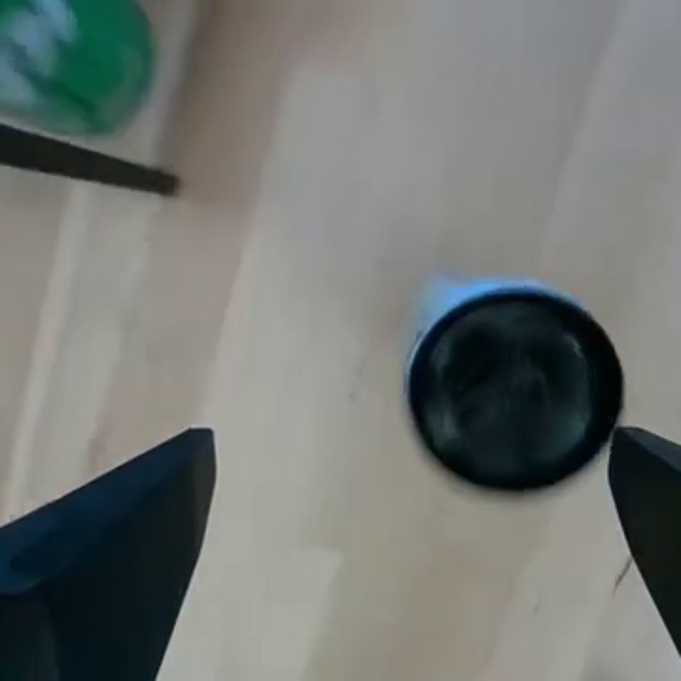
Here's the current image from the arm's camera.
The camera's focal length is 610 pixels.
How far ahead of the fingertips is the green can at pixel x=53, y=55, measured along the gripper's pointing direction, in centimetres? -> 10.6 centimeters.
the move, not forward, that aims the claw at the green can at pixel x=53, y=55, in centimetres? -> Left 10.0 centimeters; up 7.6 centimeters.
